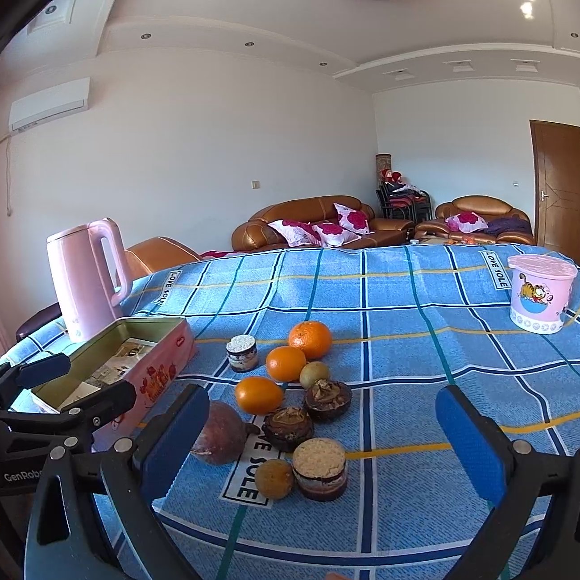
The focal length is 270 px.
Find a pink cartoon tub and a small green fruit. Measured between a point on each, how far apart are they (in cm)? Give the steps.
Pink cartoon tub: pixel (540, 292), depth ≈ 25.0 cm
Small green fruit: pixel (314, 375), depth ≈ 23.4 cm
Gap in the image plane ≈ 27.9 cm
Depth gap = 25.0 − 23.4 = 1.6 cm
Distance = √(gap in the image plane² + depth gap²) = √(27.9² + 1.6²) = 27.9 cm
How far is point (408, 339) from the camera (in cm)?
29.7
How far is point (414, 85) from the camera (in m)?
3.142
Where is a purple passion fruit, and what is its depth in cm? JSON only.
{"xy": [289, 429], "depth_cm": 17.8}
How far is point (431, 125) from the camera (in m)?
3.310
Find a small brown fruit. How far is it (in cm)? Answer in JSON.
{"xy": [274, 478], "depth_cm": 14.0}
